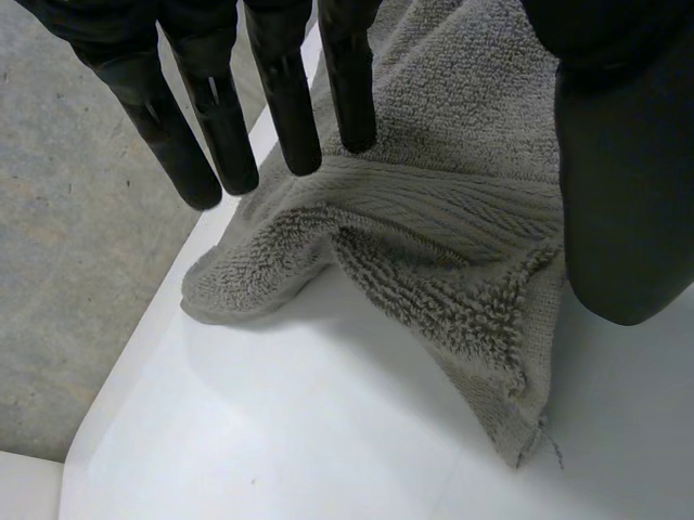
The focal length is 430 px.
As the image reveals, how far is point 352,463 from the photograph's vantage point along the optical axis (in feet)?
0.53

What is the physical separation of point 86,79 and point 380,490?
579 mm

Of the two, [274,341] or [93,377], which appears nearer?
[274,341]

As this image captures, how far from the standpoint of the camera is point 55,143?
506 mm

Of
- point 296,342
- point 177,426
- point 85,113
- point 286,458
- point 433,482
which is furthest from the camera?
point 85,113

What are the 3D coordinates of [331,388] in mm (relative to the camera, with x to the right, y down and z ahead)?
(-8, 56, 192)

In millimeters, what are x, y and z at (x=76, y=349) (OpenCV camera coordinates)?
(-350, 111, 544)

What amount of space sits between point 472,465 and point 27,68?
61.0 cm

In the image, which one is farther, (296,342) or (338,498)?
(296,342)

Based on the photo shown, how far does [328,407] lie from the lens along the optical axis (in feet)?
0.61

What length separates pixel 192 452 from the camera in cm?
26.5

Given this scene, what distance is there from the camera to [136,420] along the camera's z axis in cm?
37.5

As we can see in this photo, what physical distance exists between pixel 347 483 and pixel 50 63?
579 millimetres

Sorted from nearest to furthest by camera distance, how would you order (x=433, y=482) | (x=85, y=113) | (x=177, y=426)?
(x=433, y=482)
(x=177, y=426)
(x=85, y=113)

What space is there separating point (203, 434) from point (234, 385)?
38mm

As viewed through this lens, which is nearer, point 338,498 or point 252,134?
point 338,498

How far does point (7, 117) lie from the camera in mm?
480

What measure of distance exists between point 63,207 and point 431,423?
21.45 inches

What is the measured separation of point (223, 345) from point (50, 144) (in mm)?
387

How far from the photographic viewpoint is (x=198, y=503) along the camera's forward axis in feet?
0.76

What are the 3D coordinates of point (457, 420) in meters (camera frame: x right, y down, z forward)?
(0.036, 0.052, 0.139)

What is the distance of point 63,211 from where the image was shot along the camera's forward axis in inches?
20.41

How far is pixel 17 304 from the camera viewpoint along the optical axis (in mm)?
506
